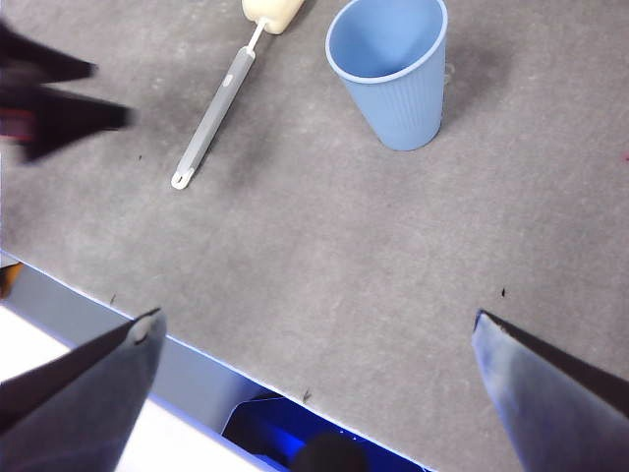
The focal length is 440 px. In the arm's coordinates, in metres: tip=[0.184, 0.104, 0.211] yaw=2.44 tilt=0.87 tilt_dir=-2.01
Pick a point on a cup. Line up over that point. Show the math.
Cup: pixel (385, 44)
Where the gripper would land: (405, 396)
Error right in the picture ≈ 0.014 m (as if seen from straight overhead; perspective puts the point's pixel left of the landing spot)
Error up in the picture ≈ 0.246 m
Picture right, in the arm's axes = (cos(yaw), sin(yaw)) = (cos(2.44), sin(2.44)) = (-0.764, 0.645)
Picture up, in the arm's axes = (-sin(yaw), cos(yaw)) = (-0.645, -0.764)
Move = error right · picture right + error up · picture up = 0.014 · (-0.764, 0.645) + 0.246 · (-0.645, -0.764) = (-0.169, -0.179) m
Goal = tip + move = (0.184, 0.104) + (-0.169, -0.179) = (0.015, -0.075) m
Distance to move = √((-0.169)² + (-0.179)²) = 0.246 m
Lined up already (within 0.02 m)? 0.246 ≥ 0.02, so no
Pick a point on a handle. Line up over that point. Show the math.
Handle: pixel (217, 110)
Where the gripper would land: (405, 396)
Error right in the picture ≈ -0.167 m
Error up in the picture ≈ 0.278 m
Picture right, in the arm's axes = (cos(yaw), sin(yaw)) = (cos(2.44), sin(2.44)) = (-0.764, 0.645)
Picture up, in the arm's axes = (-sin(yaw), cos(yaw)) = (-0.645, -0.764)
Move = error right · picture right + error up · picture up = -0.167 · (-0.764, 0.645) + 0.278 · (-0.645, -0.764) = (-0.052, -0.320) m
Goal = tip + move = (0.184, 0.104) + (-0.052, -0.320) = (0.132, -0.216) m
Distance to move = √((-0.052)² + (-0.320)²) = 0.324 m
Lined up already (within 0.02 m)? 0.324 ≥ 0.02, so no
